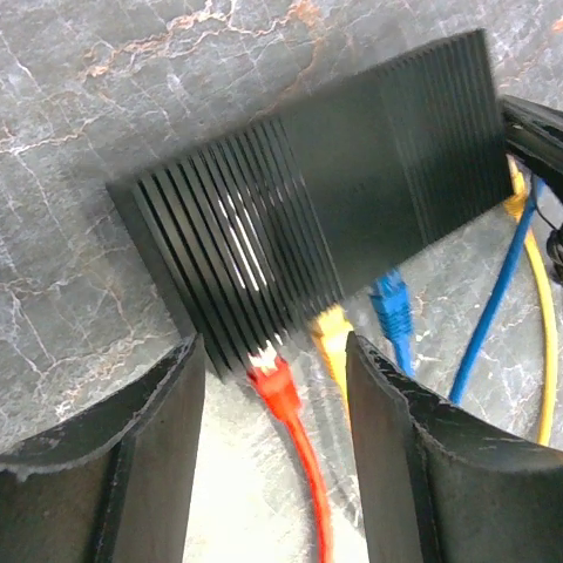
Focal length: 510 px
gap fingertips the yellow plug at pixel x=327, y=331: 0.049 m
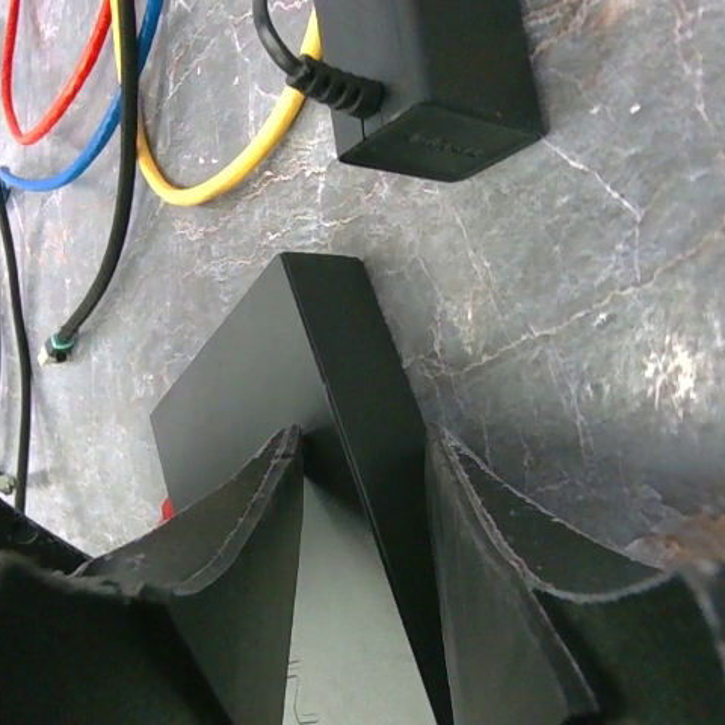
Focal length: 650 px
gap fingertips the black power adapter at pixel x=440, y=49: 0.082 m
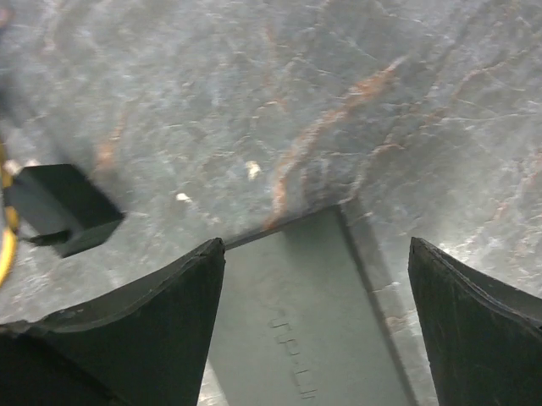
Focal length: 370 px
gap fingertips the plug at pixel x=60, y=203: 0.148 m
